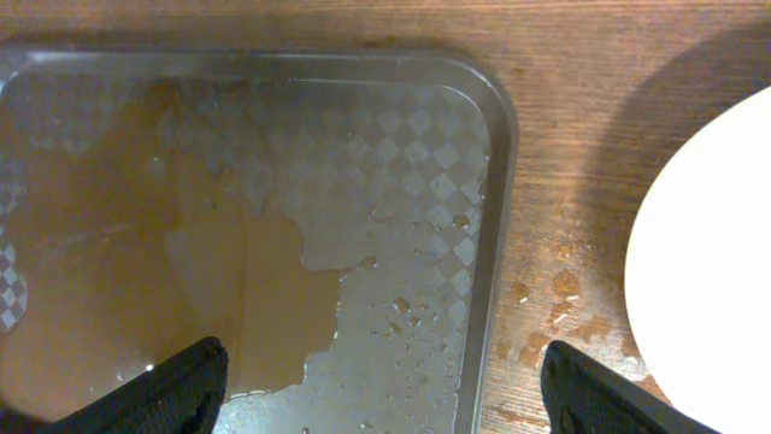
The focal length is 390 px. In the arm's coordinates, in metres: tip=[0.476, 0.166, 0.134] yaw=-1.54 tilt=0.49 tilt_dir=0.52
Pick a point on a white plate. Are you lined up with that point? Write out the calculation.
White plate: pixel (717, 259)
Going straight down, the gripper lands at: (440, 275)
Gap right in the image ≈ 0.135 m
Gap up in the image ≈ 0.014 m
Image right, in the arm's axes = (cos(yaw), sin(yaw)) = (cos(-1.54), sin(-1.54)) = (0.031, -1.000)
Image up, in the arm's axes = (-sin(yaw), cos(yaw)) = (1.000, 0.031)
Move = gap right * image right + gap up * image up = 0.135 * (0.031, -1.000) + 0.014 * (1.000, 0.031) = (0.018, -0.135) m
Target = tip + move = (0.476, 0.166) + (0.018, -0.135) = (0.494, 0.031) m
Length of the move = sqrt(0.018^2 + (-0.135)^2) = 0.136 m
Lined up (within 0.02 m)? 0.136 >= 0.02, so no
